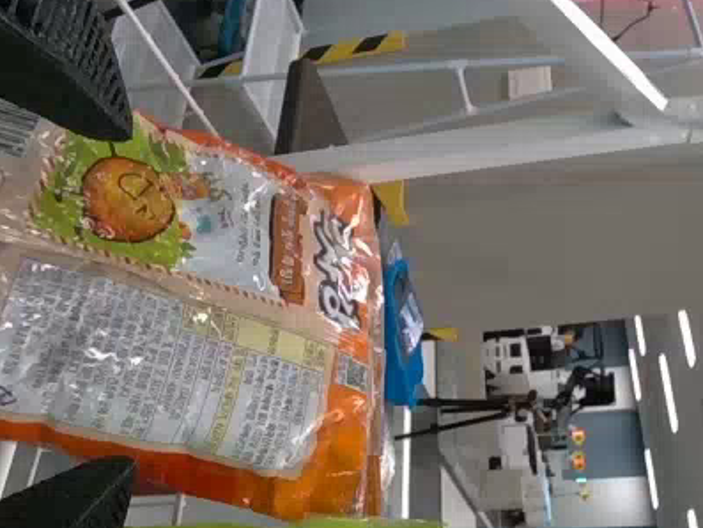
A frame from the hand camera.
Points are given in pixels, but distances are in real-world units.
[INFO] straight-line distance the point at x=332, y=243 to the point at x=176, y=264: 7.6 cm
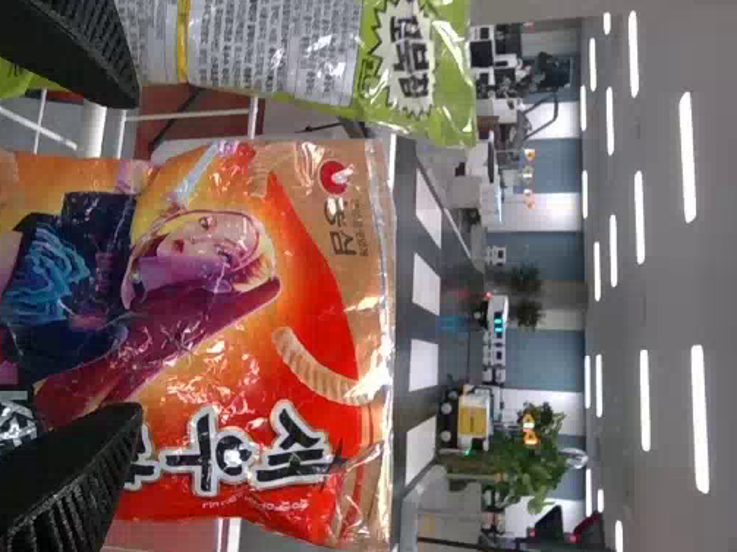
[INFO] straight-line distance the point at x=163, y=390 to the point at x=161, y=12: 15.5 cm
